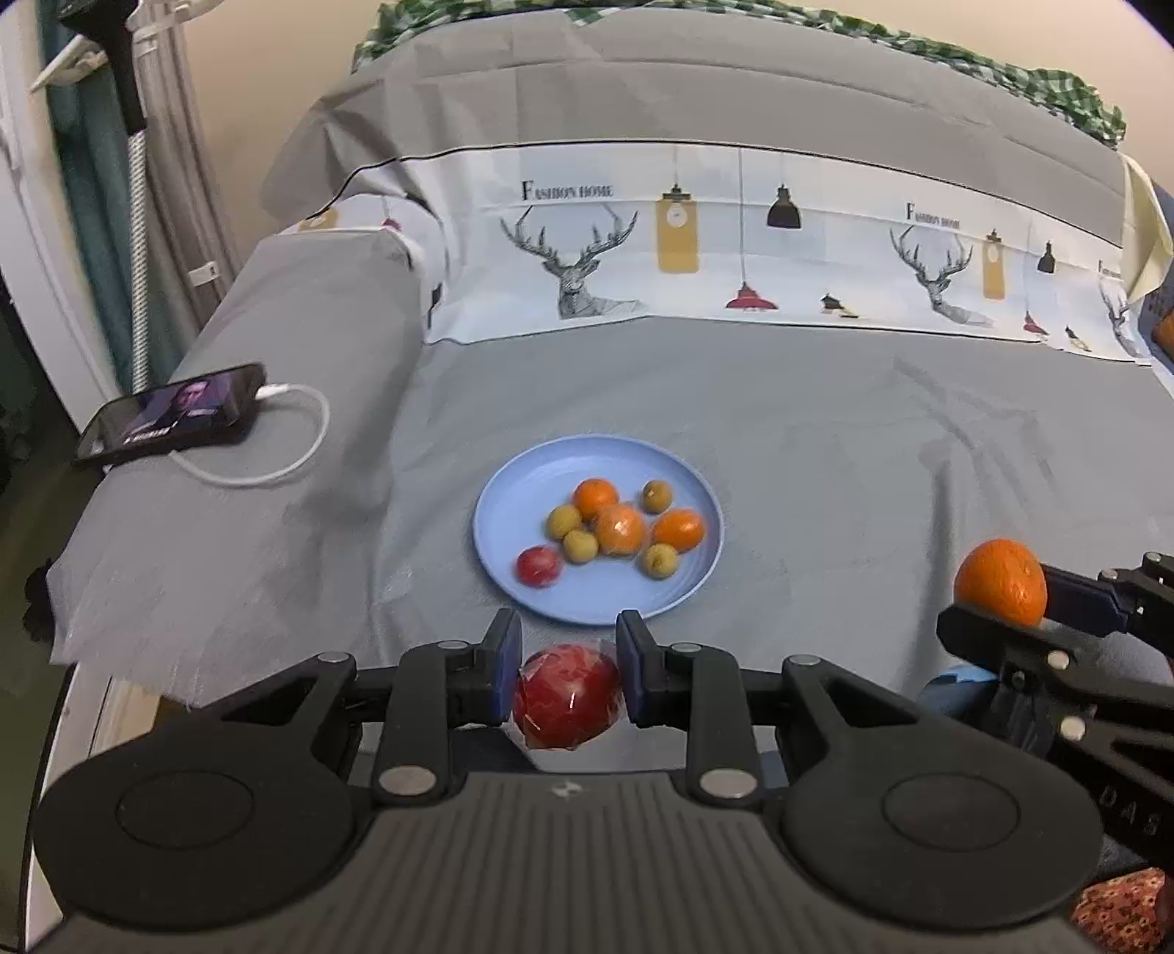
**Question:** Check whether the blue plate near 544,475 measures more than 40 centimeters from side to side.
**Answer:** No

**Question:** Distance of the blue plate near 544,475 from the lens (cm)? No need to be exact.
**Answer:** 49 centimeters

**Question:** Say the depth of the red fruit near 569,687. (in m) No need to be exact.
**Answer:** 0.12 meters

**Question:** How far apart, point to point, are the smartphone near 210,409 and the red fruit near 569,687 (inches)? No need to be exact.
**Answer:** 12 inches

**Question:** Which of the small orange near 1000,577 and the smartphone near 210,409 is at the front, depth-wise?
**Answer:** The small orange

